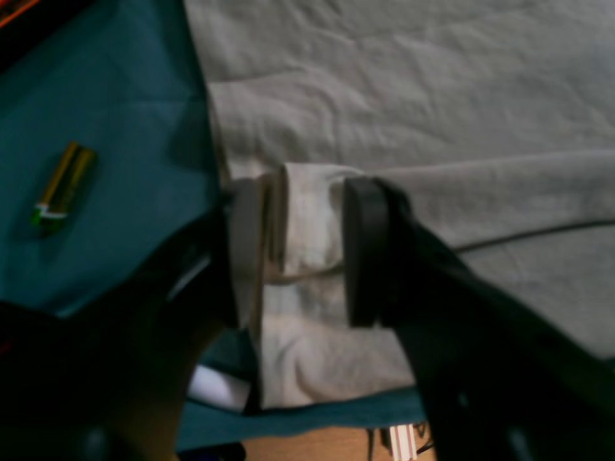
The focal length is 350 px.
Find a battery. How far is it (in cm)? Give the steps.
Location: (63, 186)
Opposite edges: (41, 229), (84, 147)
Size in pixels = sqrt((84 - 41)^2 + (229 - 147)^2) = 93 px
True size: about 5.0 cm
Distance from the camera = focal length * true size / size in pixels = 350 * 5.0 / 93 = 18.8 cm
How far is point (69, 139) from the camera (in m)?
0.201
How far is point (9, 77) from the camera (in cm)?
20.2
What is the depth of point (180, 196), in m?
0.202
